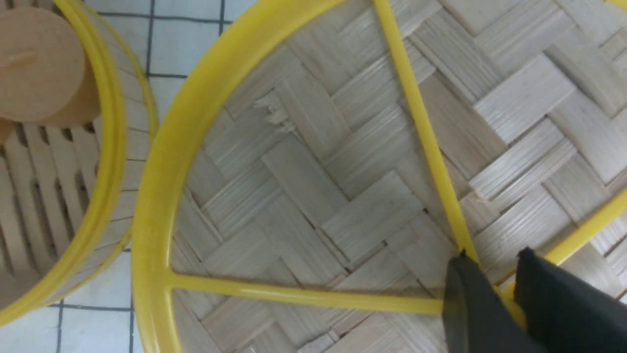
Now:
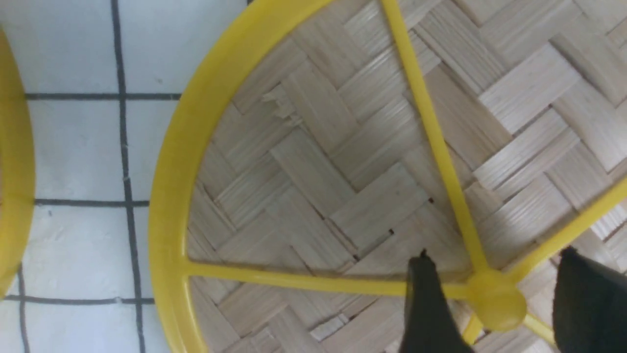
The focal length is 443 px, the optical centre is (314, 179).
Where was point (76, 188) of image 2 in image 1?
hidden
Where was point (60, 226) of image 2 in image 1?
hidden
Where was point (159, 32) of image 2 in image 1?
hidden
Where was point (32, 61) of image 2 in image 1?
hidden
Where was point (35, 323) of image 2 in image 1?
hidden
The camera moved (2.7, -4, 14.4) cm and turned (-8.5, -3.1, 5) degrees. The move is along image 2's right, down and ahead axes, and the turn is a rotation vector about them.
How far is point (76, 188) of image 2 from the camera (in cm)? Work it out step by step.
Match in image 1: hidden, so can't triangulate
Depth ≈ 19.0 cm
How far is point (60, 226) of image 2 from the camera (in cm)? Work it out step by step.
Match in image 1: hidden, so can't triangulate
Depth ≈ 19.3 cm
